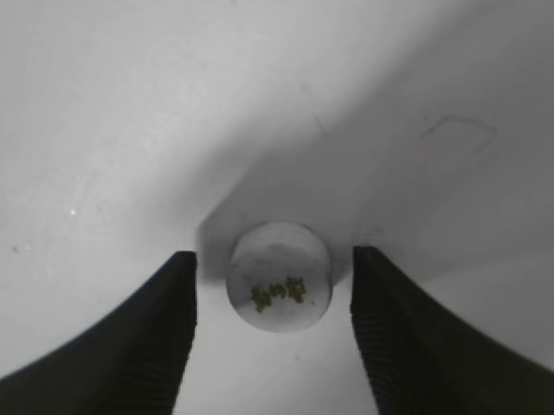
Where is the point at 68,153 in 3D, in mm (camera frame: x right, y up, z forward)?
(-58, 11, 118)

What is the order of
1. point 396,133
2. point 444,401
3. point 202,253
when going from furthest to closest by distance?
point 202,253 → point 396,133 → point 444,401

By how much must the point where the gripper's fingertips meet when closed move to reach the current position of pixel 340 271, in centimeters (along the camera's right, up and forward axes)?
(1.9, 0.2, 0.3)

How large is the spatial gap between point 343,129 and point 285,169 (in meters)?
0.019

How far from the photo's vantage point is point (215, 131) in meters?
0.111

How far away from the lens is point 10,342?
14.9 cm

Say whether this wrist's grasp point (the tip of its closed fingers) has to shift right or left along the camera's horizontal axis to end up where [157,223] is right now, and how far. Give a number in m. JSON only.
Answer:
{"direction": "left", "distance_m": 0.034}

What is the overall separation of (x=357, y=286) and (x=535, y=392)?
57 millimetres

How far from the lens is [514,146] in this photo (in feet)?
0.342

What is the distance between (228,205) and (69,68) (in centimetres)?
5.3

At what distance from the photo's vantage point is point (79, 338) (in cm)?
7.7

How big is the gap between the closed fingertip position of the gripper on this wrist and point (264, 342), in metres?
0.027

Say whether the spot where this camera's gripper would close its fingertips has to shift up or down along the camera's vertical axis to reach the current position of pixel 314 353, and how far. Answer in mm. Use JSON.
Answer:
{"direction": "down", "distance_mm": 26}

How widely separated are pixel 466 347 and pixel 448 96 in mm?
58

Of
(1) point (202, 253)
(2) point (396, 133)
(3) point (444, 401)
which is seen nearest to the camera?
(3) point (444, 401)

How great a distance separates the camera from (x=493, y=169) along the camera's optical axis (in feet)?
0.350

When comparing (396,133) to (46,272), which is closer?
(396,133)

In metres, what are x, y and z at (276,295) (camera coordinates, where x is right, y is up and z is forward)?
(-0.001, -0.027, 0.112)

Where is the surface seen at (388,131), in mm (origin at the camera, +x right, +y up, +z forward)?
(27, 15, 106)

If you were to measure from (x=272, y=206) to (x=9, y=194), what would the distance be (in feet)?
0.255

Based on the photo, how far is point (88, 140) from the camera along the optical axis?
0.380 feet

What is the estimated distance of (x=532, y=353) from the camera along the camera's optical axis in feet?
0.410

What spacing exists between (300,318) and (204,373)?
0.051 meters

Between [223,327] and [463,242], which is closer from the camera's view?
[463,242]

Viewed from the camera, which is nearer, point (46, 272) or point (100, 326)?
point (100, 326)

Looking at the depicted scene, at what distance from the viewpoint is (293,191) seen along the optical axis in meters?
0.116

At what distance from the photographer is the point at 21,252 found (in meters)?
0.133
